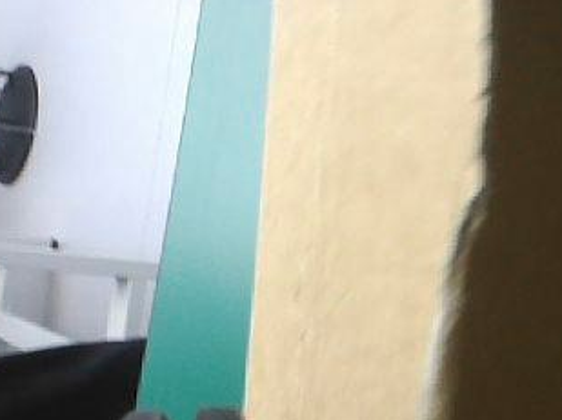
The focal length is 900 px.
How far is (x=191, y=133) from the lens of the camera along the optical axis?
637mm

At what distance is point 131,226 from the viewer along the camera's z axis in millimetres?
3017

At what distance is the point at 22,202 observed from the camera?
12.514ft

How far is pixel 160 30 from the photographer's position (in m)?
3.033

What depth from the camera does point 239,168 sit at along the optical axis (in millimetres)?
580

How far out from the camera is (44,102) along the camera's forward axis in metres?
3.746
